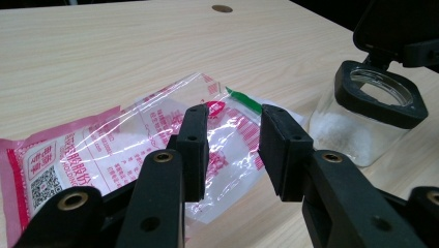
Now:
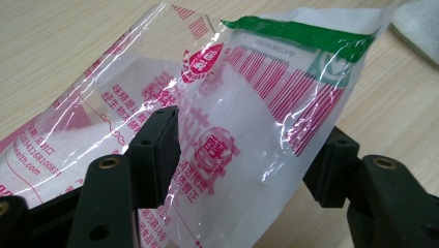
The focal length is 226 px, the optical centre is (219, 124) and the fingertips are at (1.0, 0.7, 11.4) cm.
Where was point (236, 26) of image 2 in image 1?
[233, 95]
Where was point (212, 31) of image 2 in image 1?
[219, 92]
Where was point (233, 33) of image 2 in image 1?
[232, 99]
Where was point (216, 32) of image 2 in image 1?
[221, 93]
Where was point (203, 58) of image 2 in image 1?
[211, 106]
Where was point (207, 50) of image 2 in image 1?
[215, 102]
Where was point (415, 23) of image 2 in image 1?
[321, 125]
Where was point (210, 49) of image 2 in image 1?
[217, 103]
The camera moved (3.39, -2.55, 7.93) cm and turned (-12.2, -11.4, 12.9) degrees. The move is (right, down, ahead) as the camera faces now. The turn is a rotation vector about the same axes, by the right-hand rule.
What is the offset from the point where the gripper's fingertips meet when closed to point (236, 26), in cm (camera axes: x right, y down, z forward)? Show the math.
Match in image 1: (233, 95)
Lens distortion: small
Without the rotation = (233, 95) rotated by (12.2, 11.4, -12.9) degrees = (268, 34)
Shift in x = 268 - 236 = 32 px
Pixels from centre = 268 - 219 = 49 px
Depth = (focal length × move right - pixels from centre × move ahead) / shift = (226 × 3.39 - 49 × 7.93) / 32 = (766.14 - 388.57) / 32 = 377.57 / 32 = 11.8 cm
Right of the camera = (x - centre x) × depth / focal length = (236 - 219) × 11.8 / 226 = 0.9 cm
Down from the camera = (y - centre y) × depth / focal length = (26 - 124) × 11.8 / 226 = -5.1 cm
From the fingertips = (right, down, depth) - fingertips = (0.9, -5.1, 11.8) - (1.0, 0.7, 11.4) = (-0.1, -5.8, 0.4) cm
Would the fingertips close on that exact spot? no
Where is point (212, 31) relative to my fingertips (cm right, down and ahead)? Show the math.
Match in image 1: (219, 92)
Lens distortion: small
Without the rotation = (219, 92) rotated by (12.2, 11.4, -12.9) degrees = (252, 35)
Shift in x = 252 - 212 = 40 px
Pixels from centre = 252 - 219 = 33 px
Depth = (focal length × move right - pixels from centre × move ahead) / shift = (226 × 3.39 - 33 × 7.93) / 40 = (766.14 - 261.69) / 40 = 504.45 / 40 = 12.6 cm
Right of the camera = (x - centre x) × depth / focal length = (212 - 219) × 12.6 / 226 = -0.4 cm
Down from the camera = (y - centre y) × depth / focal length = (31 - 124) × 12.6 / 226 = -5.2 cm
From the fingertips = (right, down, depth) - fingertips = (-0.4, -5.2, 12.6) - (1.0, 0.7, 11.4) = (-1.4, -5.9, 1.2) cm
Would the fingertips close on that exact spot? no
